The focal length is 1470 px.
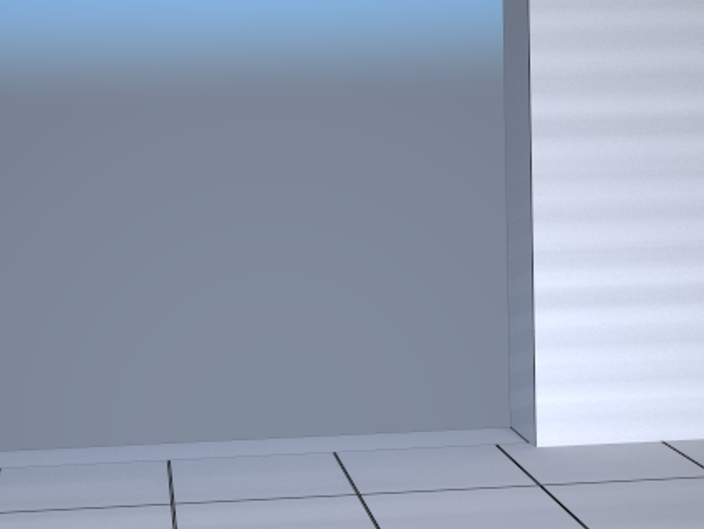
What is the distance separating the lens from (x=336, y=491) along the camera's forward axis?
488cm

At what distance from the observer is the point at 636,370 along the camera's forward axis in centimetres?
549

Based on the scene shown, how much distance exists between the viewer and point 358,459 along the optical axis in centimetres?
531

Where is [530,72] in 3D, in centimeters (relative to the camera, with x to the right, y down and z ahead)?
(64, -69, 532)

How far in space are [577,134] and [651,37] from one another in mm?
443

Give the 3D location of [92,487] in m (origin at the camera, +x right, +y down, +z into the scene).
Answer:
(-0.87, 0.75, 4.97)

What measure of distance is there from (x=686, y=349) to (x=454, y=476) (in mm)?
1068

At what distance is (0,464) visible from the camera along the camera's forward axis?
17.5 feet

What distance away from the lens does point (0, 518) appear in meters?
4.62

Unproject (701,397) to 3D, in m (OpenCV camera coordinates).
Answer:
(1.28, 0.49, 5.54)

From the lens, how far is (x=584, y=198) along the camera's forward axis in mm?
5394

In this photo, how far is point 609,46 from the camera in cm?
535

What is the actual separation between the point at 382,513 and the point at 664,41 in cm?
204

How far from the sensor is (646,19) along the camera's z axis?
536 cm

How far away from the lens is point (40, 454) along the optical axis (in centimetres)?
548
